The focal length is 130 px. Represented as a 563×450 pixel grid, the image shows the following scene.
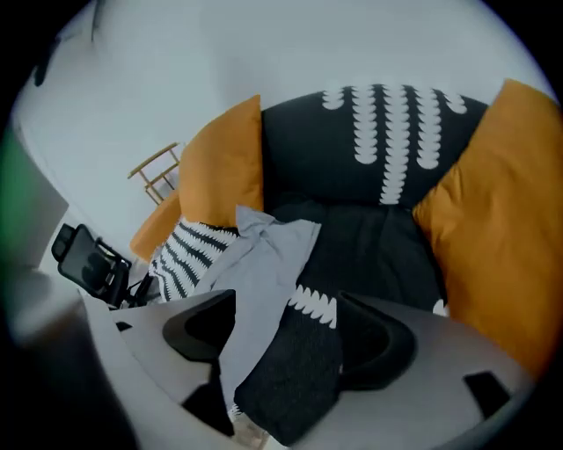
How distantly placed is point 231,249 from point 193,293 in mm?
175

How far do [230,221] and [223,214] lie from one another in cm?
2.8

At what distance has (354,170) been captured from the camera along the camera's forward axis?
0.302 m

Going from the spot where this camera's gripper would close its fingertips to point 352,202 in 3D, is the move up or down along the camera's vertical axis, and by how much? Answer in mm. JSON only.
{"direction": "up", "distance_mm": 116}

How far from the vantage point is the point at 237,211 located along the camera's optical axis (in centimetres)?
37.1

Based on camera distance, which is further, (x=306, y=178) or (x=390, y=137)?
(x=306, y=178)

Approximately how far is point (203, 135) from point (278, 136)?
269mm

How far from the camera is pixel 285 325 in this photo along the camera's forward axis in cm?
20.9

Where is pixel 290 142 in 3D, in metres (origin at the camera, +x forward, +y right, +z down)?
(0.348, 0.023, -0.237)

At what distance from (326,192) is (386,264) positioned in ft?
0.816

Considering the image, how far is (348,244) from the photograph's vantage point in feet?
0.904

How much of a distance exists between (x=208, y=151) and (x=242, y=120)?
0.494 feet

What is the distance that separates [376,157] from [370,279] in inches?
10.69

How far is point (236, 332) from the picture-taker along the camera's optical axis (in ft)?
0.689

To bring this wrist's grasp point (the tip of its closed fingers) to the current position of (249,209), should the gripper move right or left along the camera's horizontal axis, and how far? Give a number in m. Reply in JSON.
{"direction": "left", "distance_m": 0.085}

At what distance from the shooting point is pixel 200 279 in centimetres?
34.4

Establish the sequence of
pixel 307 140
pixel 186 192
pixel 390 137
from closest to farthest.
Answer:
1. pixel 390 137
2. pixel 307 140
3. pixel 186 192

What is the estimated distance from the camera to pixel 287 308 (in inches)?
9.07

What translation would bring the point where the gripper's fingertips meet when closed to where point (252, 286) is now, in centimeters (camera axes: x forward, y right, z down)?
(16.7, -5.8, 8.1)

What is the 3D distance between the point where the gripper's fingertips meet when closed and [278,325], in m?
0.167

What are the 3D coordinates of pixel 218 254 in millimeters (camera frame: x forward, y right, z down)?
(382, -196, 90)

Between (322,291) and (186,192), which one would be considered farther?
(186,192)

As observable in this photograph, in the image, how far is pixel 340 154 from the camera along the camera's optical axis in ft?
0.979

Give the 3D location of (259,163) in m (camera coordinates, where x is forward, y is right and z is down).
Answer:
(0.350, -0.063, -0.171)

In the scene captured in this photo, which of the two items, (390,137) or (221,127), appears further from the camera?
(221,127)

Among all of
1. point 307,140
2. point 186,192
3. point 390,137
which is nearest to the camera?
point 390,137

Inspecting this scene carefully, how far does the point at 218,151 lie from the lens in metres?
0.350
